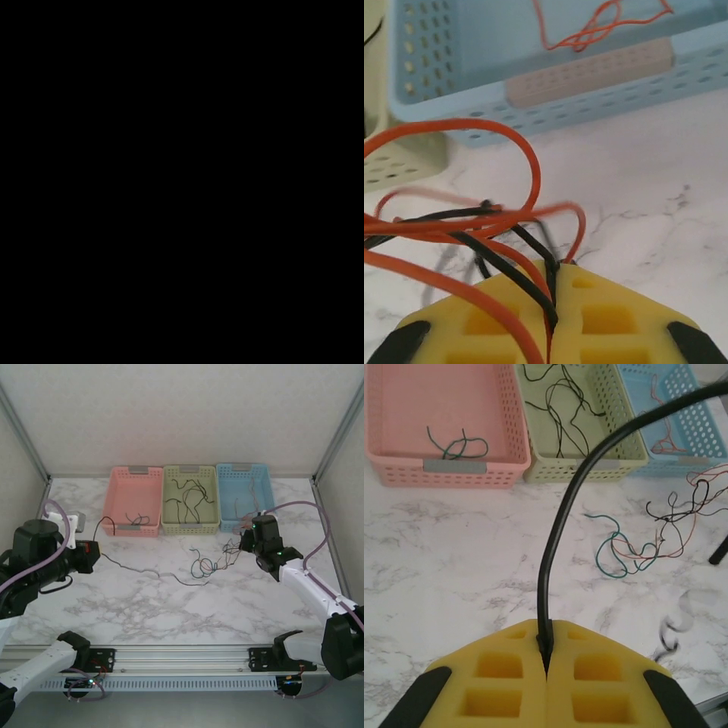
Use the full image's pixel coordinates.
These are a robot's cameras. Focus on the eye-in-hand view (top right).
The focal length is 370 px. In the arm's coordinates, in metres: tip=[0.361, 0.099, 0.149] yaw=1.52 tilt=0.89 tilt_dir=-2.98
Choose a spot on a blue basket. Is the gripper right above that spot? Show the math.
Blue basket: at (586, 80)
Spot straight below the gripper: (611, 293)
Offset right in the image ~ 0.003 m
Offset up in the image ~ 0.090 m
Image right, in the arm's axes = (cos(yaw), sin(yaw)) = (cos(1.52), sin(1.52)) = (0.051, 0.999)
Image up, in the arm's axes = (-sin(yaw), cos(yaw)) = (-0.999, 0.051)
Move = offset right * image right + offset up * image up = 0.003 * (0.051, 0.999) + 0.090 * (-0.999, 0.051) = (-0.090, 0.008) m
Target = tip + move = (0.361, 0.099) + (-0.090, 0.008) = (0.271, 0.107) m
Distance to move = sqrt((-0.090)**2 + 0.008**2) = 0.090 m
Lined up (within 0.02 m)? 0.090 >= 0.02, so no
